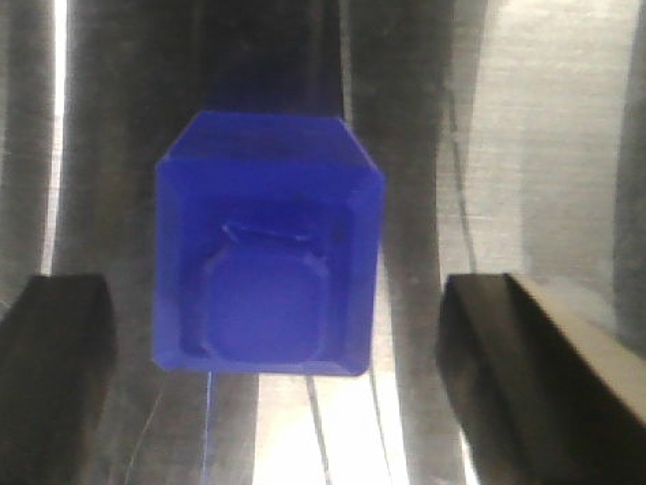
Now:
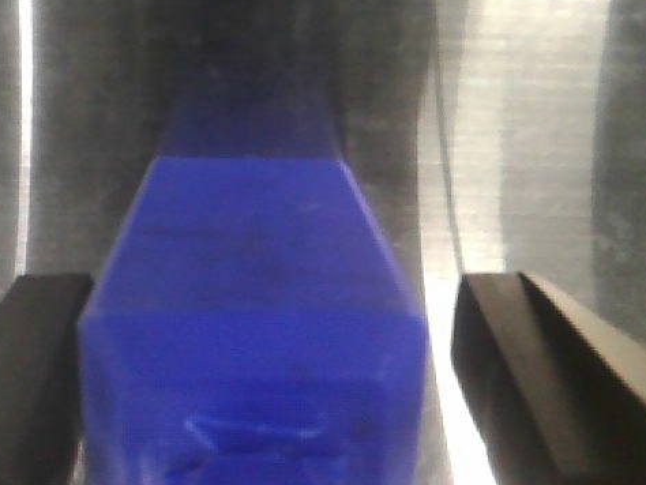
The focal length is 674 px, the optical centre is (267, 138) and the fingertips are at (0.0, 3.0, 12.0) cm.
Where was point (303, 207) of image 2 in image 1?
[307, 132]
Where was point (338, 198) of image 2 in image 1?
[334, 130]
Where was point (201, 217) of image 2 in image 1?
[230, 135]
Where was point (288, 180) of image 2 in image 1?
[297, 125]
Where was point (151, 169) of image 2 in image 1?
[195, 117]
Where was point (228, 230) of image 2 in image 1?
[250, 139]
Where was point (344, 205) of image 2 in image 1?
[338, 132]
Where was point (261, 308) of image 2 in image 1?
[270, 163]
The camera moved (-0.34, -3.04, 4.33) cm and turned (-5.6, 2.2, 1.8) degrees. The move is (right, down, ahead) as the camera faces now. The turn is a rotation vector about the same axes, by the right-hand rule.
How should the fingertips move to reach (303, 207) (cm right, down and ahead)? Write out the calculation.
Match in image 1: (307, 132)
Lens distortion: small
With the camera's turn undone = (307, 132) rotated by (5.6, -2.2, -1.8) degrees = (280, 65)
Shift in y = 65 - 207 = -142 px
Pixels from centre = 65 - 138 = -73 px
Depth = (focal length * move down - pixels from centre * move ahead) / shift = (674 * (-3.04) - (-73) * 4.33) / (-142) = (-2048.96 - (-316.09)) / (-142) = -1732.87 / (-142) = 12.2 cm
Right of the camera = (x - centre x) * depth / focal length = (303 - 267) * 12.2 / 674 = 0.7 cm
Down from the camera = (y - centre y) * depth / focal length = (207 - 138) * 12.2 / 674 = 1.2 cm
From the fingertips = (right, down, depth) - fingertips = (0.7, 1.2, 12.2) - (0.0, 3.0, 12.0) = (0.7, -1.8, 0.2) cm
Would the fingertips close on that exact spot? maybe
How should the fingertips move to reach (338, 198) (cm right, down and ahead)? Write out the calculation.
Match in image 1: (334, 130)
Lens distortion: small
With the camera's turn undone = (334, 130) rotated by (5.6, -2.2, -1.8) degrees = (307, 62)
Shift in y = 62 - 198 = -136 px
Pixels from centre = 62 - 138 = -76 px
Depth = (focal length * move down - pixels from centre * move ahead) / shift = (674 * (-3.04) - (-76) * 4.33) / (-136) = (-2048.96 - (-329.08)) / (-136) = -1719.88 / (-136) = 12.6 cm
Right of the camera = (x - centre x) * depth / focal length = (338 - 267) * 12.6 / 674 = 1.3 cm
Down from the camera = (y - centre y) * depth / focal length = (198 - 138) * 12.6 / 674 = 1.1 cm
From the fingertips = (right, down, depth) - fingertips = (1.3, 1.1, 12.6) - (0.0, 3.0, 12.0) = (1.3, -1.9, 0.6) cm
Would the fingertips close on that exact spot? maybe
